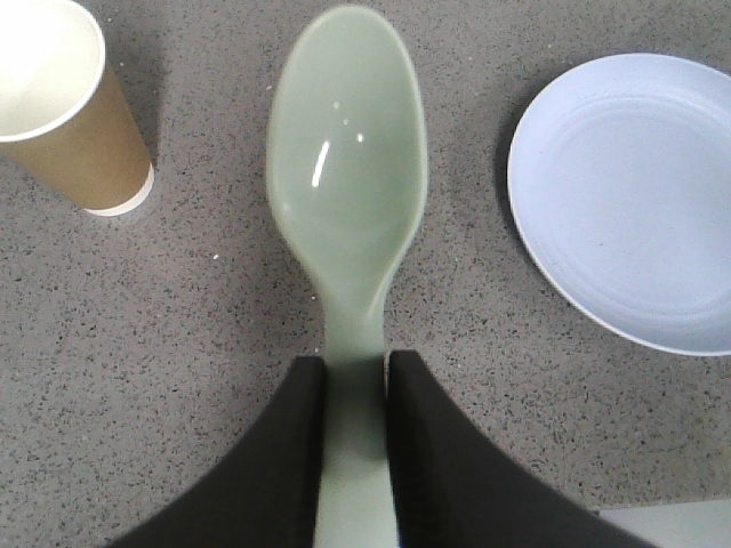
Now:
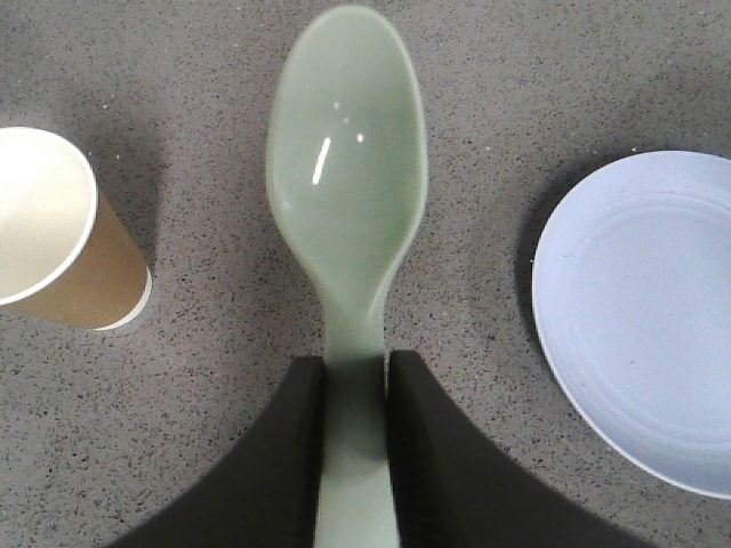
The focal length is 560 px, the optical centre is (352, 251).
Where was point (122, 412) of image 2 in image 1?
[128, 288]
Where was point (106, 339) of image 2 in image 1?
[112, 224]
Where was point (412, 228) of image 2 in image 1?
moved
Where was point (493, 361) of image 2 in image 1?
[472, 246]
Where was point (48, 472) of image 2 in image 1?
[59, 338]
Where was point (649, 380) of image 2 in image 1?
[616, 260]
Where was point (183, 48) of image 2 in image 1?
out of view
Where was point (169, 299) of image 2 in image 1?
[170, 190]
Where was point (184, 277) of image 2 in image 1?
[184, 171]
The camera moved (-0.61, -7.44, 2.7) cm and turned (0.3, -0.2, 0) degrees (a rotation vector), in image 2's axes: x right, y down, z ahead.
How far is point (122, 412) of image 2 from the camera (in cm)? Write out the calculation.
Match in image 1: (128, 288)
Lens distortion: small
Without the rotation = (128, 288) rotated by (-0.3, 0.2, 0) degrees = (130, 291)
Disparity in y = 291 - 412 = -121 px
Pixels from centre = 291 - 251 = 40 px
Depth = (focal length * move down - pixels from centre * move ahead) / disparity = (560 * (-7.44) - 40 * 2.7) / (-121) = (-4166.4 - 108) / (-121) = -4274.4 / (-121) = 35.3 cm
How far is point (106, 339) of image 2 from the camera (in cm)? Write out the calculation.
Match in image 1: (112, 224)
Lens distortion: small
Without the rotation = (112, 224) rotated by (-0.3, 0.2, 0) degrees = (114, 227)
Disparity in y = 227 - 339 = -112 px
Pixels from centre = 227 - 251 = -24 px
Depth = (focal length * move down - pixels from centre * move ahead) / disparity = (560 * (-7.44) - (-24) * 2.7) / (-112) = (-4166.4 - (-64.8)) / (-112) = -4101.6 / (-112) = 36.6 cm
